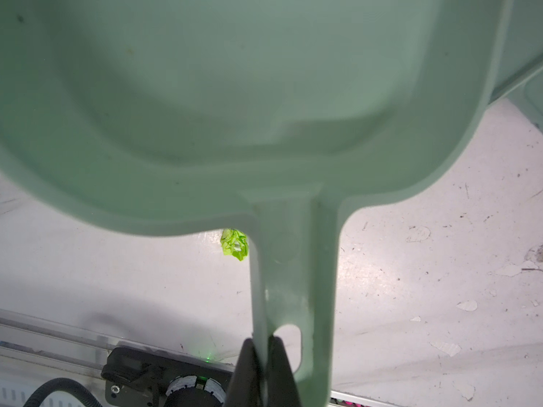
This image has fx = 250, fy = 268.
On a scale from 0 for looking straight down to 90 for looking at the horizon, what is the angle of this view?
About 15 degrees.
